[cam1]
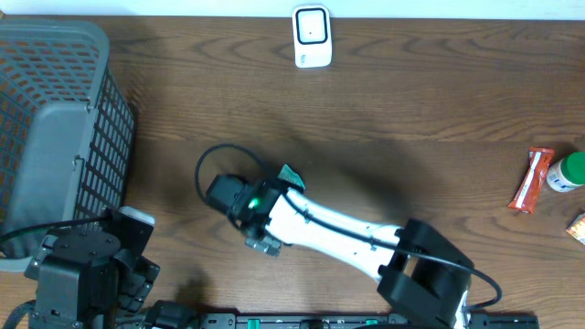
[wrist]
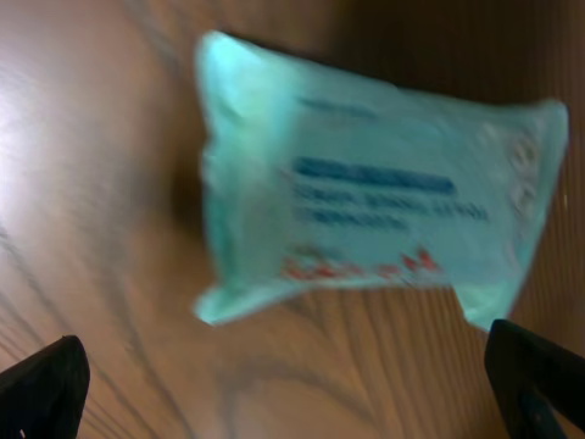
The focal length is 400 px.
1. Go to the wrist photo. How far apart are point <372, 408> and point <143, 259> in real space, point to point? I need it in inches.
5.8 inches
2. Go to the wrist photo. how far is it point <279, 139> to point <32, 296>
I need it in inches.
3.9 inches
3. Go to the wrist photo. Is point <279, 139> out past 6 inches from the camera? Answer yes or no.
No
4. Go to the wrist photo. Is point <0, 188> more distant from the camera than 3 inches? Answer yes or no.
Yes
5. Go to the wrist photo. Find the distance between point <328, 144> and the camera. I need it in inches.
5.0 inches
